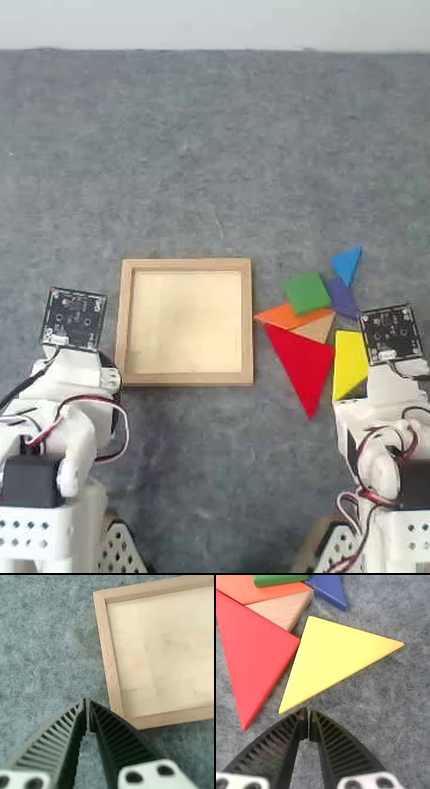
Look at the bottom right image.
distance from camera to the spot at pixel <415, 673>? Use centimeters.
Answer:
14.1 centimeters
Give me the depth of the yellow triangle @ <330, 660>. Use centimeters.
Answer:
13.1 centimeters
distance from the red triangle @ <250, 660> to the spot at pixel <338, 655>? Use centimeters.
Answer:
5.6 centimeters
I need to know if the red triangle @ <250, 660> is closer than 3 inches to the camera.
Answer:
No
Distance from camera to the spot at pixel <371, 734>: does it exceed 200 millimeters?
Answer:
No
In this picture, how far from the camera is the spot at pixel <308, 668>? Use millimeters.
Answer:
129 millimeters
